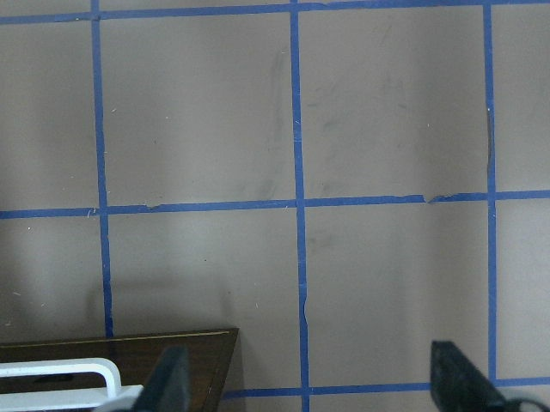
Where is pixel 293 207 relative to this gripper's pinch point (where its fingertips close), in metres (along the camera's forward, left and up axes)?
(0.325, -0.009, 0.058)

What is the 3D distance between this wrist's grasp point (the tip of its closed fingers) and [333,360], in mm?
363

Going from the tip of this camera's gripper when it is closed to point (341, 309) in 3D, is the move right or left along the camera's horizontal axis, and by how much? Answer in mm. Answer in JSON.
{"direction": "right", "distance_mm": 68}

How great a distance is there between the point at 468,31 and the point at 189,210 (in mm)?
400

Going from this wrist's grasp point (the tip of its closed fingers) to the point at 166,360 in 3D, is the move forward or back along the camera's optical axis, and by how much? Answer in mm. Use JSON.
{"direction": "back", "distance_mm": 27}

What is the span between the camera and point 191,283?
0.488m

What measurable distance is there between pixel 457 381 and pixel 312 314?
14.88 inches

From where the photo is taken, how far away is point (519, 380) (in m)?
0.496

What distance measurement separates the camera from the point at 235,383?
494mm

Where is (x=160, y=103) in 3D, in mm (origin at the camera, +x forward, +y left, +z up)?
(479, 139, 125)

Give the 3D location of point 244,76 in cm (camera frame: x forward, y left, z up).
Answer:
(47.8, 3.8, 15.7)

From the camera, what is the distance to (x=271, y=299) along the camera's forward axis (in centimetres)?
49.0

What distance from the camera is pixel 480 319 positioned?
49.3cm

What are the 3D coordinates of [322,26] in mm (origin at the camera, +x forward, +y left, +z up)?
(476, -56, 217)

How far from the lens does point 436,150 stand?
0.483 meters

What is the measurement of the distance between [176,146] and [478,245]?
1.271 ft

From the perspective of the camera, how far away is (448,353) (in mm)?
132

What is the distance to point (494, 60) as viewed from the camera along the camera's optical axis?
1.569 ft

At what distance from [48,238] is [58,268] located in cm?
3.8

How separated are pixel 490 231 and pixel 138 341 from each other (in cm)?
44.4

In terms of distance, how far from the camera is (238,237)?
1.596 ft

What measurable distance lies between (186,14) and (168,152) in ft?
0.545
